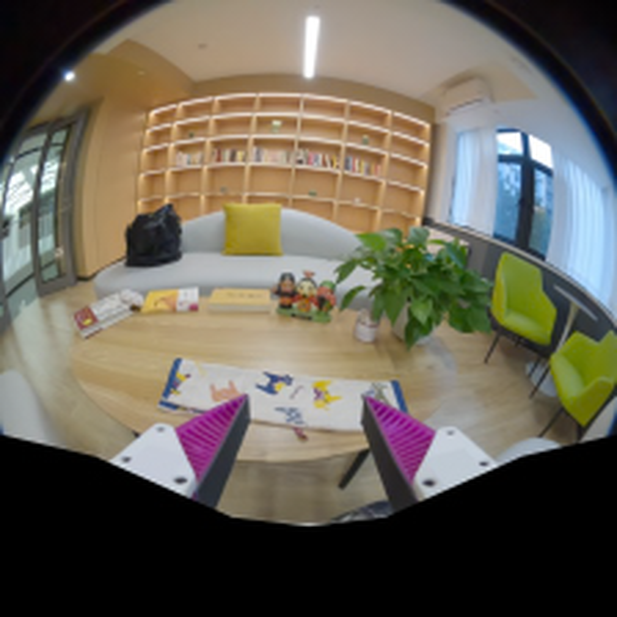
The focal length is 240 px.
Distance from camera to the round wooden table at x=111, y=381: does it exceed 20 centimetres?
Yes

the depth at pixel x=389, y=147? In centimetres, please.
241.5 centimetres

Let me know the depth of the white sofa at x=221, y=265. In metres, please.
1.303 metres

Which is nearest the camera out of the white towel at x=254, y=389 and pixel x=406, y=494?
Pixel x=406, y=494

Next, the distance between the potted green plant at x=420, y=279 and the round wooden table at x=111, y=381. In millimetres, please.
756 millimetres

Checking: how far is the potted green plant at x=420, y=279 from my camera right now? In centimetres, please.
52.2 centimetres

